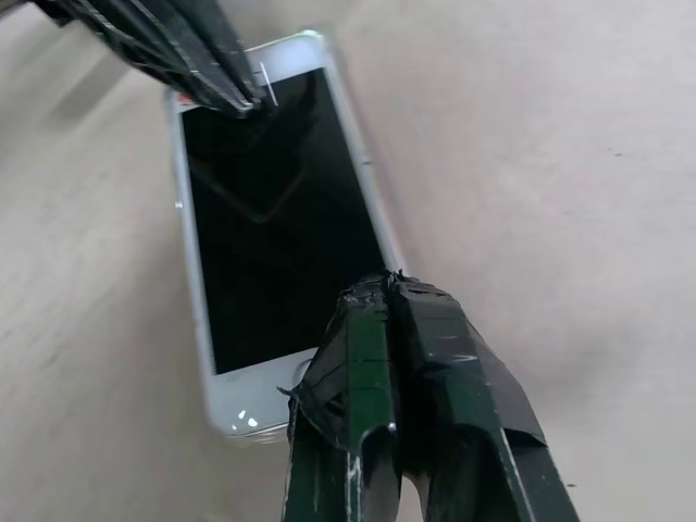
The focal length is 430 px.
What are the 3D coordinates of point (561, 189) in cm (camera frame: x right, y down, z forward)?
(5.7, -1.9, 11.1)

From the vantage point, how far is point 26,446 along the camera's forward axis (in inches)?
4.56

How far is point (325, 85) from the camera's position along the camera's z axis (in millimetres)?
125

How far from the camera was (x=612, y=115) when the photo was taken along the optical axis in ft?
0.378

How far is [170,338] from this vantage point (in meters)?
0.118

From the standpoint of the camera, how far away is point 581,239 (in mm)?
107

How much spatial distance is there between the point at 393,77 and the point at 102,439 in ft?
0.430

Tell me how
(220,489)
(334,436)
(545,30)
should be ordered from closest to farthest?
(334,436) → (220,489) → (545,30)

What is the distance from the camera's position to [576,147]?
0.375 feet

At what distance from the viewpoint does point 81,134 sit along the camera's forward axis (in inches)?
5.76

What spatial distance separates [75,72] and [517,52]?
0.498ft

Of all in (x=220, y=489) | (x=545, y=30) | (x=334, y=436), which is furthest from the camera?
(x=545, y=30)

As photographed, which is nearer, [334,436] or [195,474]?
[334,436]

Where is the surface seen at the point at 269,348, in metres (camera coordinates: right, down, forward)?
(-0.018, 0.021, 0.103)

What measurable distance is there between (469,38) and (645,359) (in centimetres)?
10.1

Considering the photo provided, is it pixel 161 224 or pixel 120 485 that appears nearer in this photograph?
pixel 120 485

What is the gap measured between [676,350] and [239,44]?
135mm

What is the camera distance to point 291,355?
0.101 m

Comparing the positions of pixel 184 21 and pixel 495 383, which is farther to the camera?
pixel 184 21

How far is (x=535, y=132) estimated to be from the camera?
0.118 meters

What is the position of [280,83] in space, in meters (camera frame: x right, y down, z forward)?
(-0.019, -0.053, 0.127)

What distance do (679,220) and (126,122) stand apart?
16.4 cm

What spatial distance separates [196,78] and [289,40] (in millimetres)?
34
